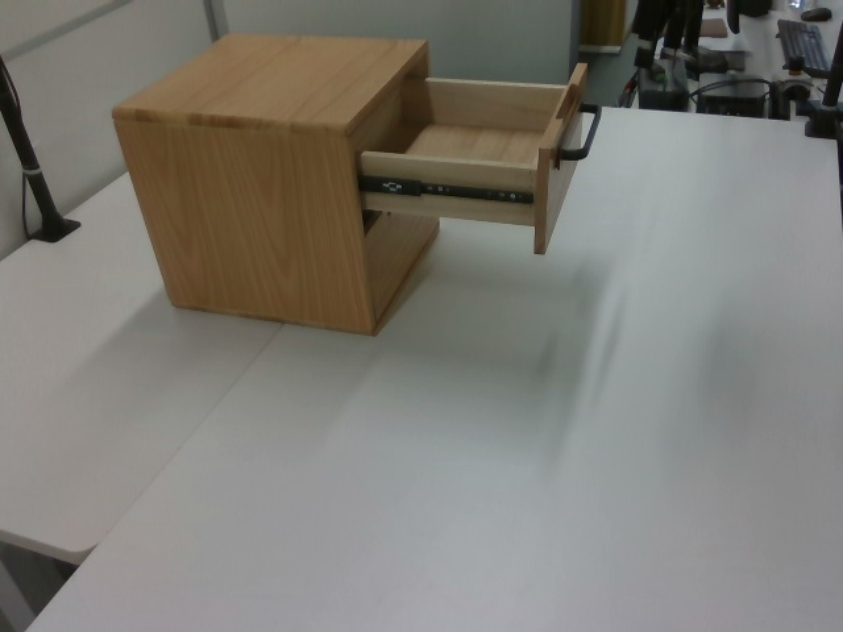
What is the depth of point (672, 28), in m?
1.051
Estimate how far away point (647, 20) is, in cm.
97.8
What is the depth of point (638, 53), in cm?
99.1
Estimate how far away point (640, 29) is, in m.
0.958
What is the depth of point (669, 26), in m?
1.052
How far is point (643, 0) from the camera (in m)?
0.942
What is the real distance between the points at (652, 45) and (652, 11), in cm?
5.1
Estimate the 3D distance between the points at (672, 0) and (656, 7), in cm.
4.2
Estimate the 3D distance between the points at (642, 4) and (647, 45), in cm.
5.3
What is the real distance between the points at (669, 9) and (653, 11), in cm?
3.6
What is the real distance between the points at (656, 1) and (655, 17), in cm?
1.7
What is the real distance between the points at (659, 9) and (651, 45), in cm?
5.0
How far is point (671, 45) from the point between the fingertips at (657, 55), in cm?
4.4
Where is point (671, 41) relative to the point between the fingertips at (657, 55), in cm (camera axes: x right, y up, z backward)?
2.5, 2.7, -2.5
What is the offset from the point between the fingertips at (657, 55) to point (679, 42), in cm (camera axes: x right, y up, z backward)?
3.3, 2.3, -1.9
